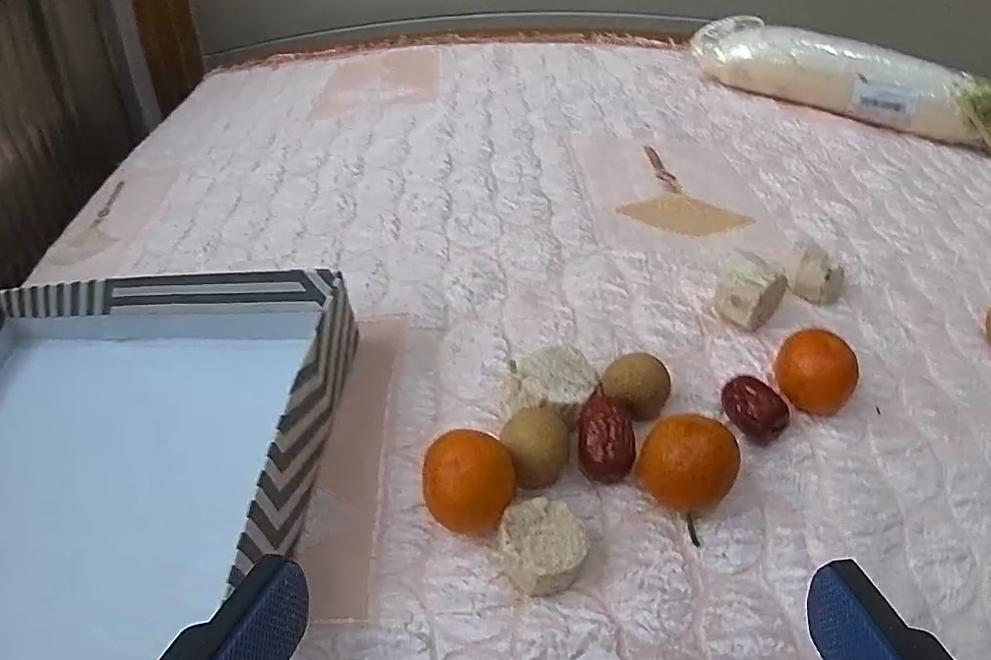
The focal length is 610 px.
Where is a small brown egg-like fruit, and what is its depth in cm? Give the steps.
Location: (534, 436)
Endpoints: (523, 410), (554, 482)
Span in pixels = sqrt((554 - 523)^2 + (482 - 410)^2) = 78 px
Physical span ≈ 2.6 cm
Distance = focal length * physical span / span in pixels = 610 * 2.6 / 78 = 20.3 cm
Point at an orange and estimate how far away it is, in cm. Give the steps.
Location: (468, 471)
Endpoints: (469, 429), (469, 534)
Span in pixels = 534 - 429 = 105 px
Physical span ≈ 3.2 cm
Distance = focal length * physical span / span in pixels = 610 * 3.2 / 105 = 18.6 cm
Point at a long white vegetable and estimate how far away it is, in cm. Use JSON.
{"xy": [862, 81], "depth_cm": 39.6}
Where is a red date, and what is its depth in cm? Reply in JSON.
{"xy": [753, 404], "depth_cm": 21.2}
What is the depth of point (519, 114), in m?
0.397
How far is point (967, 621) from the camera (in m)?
0.168
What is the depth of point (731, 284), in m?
0.245
